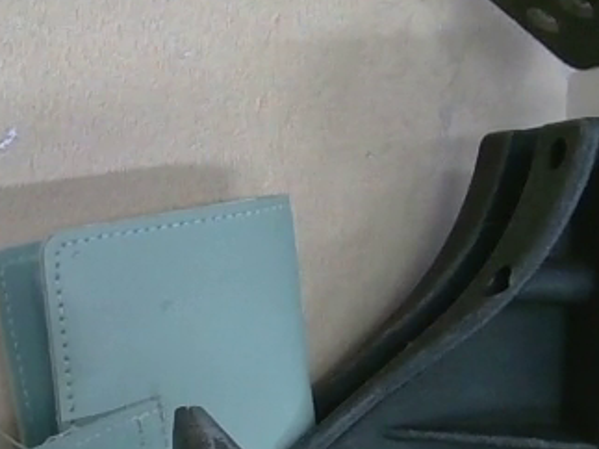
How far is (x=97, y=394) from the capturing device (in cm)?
17.0

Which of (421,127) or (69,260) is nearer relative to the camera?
(69,260)

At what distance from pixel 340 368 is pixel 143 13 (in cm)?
11.9

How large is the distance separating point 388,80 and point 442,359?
0.095m

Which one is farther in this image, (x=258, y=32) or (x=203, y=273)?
(x=258, y=32)

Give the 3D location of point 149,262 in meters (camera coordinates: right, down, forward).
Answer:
(-0.034, 0.008, 0.178)

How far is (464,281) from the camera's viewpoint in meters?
0.231

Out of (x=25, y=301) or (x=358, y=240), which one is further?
(x=358, y=240)

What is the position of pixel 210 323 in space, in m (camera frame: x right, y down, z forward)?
(-0.021, 0.024, 0.190)

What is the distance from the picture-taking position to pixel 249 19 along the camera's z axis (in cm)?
22.7

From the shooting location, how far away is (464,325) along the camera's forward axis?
204 millimetres

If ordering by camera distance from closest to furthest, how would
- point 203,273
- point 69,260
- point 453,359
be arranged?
point 69,260 < point 203,273 < point 453,359

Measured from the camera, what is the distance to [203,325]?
0.617ft

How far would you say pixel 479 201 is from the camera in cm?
23.9

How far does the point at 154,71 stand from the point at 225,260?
0.177 feet

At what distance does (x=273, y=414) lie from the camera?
0.668 ft

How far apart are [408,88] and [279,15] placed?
55 mm

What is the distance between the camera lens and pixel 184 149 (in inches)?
8.39

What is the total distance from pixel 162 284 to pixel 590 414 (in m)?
0.107

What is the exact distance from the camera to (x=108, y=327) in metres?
0.172

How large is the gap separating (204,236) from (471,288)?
7.0 centimetres

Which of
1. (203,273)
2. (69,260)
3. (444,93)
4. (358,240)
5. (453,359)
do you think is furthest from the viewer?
(444,93)

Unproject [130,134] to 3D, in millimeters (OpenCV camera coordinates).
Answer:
(-43, -23, 202)
